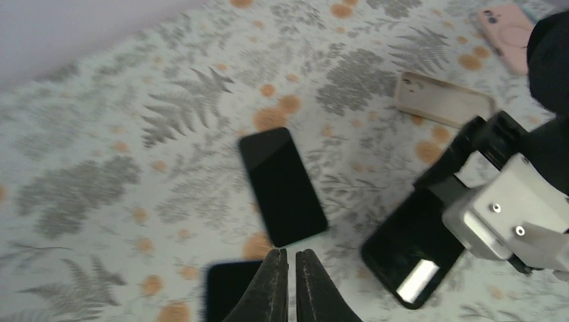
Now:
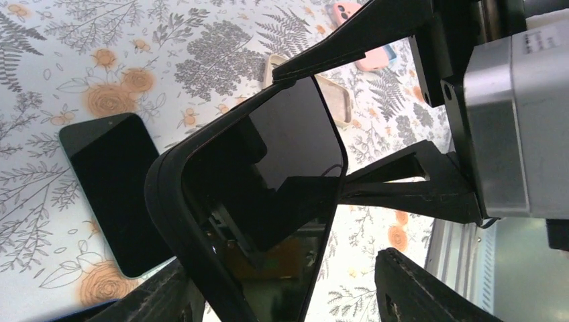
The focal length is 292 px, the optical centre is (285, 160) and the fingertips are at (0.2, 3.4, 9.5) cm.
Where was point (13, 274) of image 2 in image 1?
[208, 230]
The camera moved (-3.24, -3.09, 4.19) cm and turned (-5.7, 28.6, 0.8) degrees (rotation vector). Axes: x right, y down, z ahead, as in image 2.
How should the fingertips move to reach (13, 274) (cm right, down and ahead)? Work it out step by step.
Match in image 1: (208, 230)
Lens distortion: small
Without the rotation = (208, 230) rotated by (5.7, -28.6, -0.8) degrees = (15, 219)
Parallax in y = 219 - 274 = -55 px
Pixels from centre = 219 - 160 = 59 px
Depth = (focal length * move down - pixels from centre * move ahead) / parallax = (292 * (-3.09) - 59 * 4.19) / (-55) = (-902.28 - 247.21) / (-55) = -1149.49 / (-55) = 20.9 cm
Right of the camera ~ -19.8 cm
Down from the camera ~ 8.3 cm
Offset = (right, down, depth) - fingertips = (-19.8, 8.3, 20.9) - (0.2, 3.4, 9.5) = (-20.0, 4.9, 11.4) cm
Between the fingers? no
